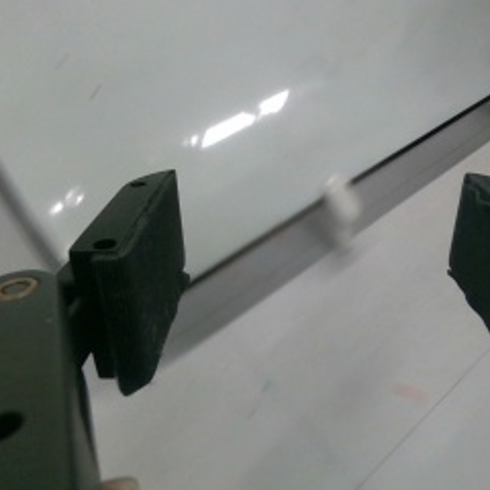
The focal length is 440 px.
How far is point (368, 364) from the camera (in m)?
0.19
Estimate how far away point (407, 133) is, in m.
0.23
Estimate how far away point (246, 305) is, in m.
0.20
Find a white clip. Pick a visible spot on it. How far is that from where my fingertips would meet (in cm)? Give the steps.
Where the fingertips would meet: at (311, 226), depth ≈ 10.8 cm
White clip: at (341, 199), depth ≈ 20.3 cm
Forward = object depth - fingertip depth = 20.3 - 10.8 = 9.5 cm
Right of the fingertips ≈ 1.8 cm
Down from the fingertips ≈ -1.7 cm
Straight-line distance = √(forward² + right² + down²) = √(9.5² + 1.8² + (-1.7)²) = 9.8 cm
